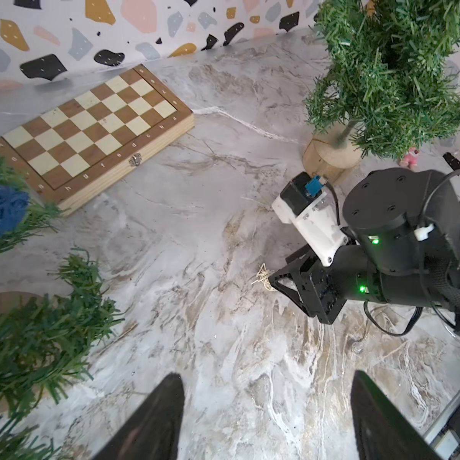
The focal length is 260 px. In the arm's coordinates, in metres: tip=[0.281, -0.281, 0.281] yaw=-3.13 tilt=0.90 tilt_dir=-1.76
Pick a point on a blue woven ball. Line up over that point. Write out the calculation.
Blue woven ball: pixel (2, 203)
Spot straight below the gripper: (219, 366)
Error right in the picture ≈ -0.146 m
Error up in the picture ≈ 0.089 m
Picture right, in the arm's axes = (cos(yaw), sin(yaw)) = (cos(-3.13), sin(-3.13)) = (-1.000, -0.012)
Picture up, in the arm's axes = (-sin(yaw), cos(yaw)) = (0.012, -1.000)
Move = error right × picture right + error up × picture up = -0.146 × (-1.000, -0.012) + 0.089 × (0.012, -1.000) = (0.147, -0.087) m
Target = tip + move = (0.281, -0.281) + (0.147, -0.087) = (0.428, -0.368) m
Distance to move = √(0.147² + (-0.087)²) = 0.171 m
Lined up already (within 0.02 m)? 0.171 ≥ 0.02, so no
